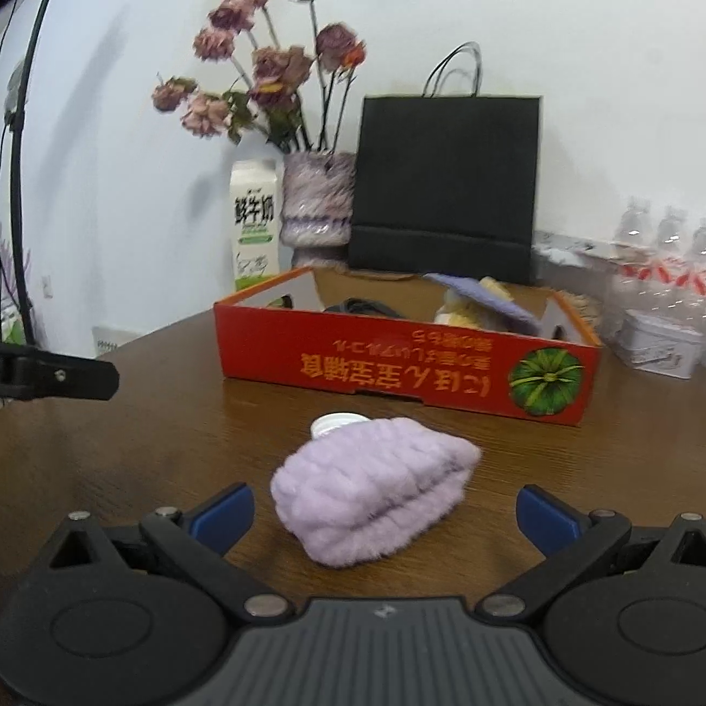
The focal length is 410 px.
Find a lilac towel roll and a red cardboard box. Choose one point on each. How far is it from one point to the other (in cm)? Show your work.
Lilac towel roll: pixel (369, 486), depth ~ 16.5 cm
Red cardboard box: pixel (275, 334), depth ~ 32.5 cm
Offset across the image ~ 12.2 cm
Depth offset = 32.5 - 16.5 = 16.0 cm
Straight-line distance = sqrt(offset across the image**2 + depth offset**2) = sqrt(12.2**2 + 16.0**2) = 20.1 cm
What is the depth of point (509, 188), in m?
0.44
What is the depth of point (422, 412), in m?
0.32
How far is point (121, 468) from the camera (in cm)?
22.7
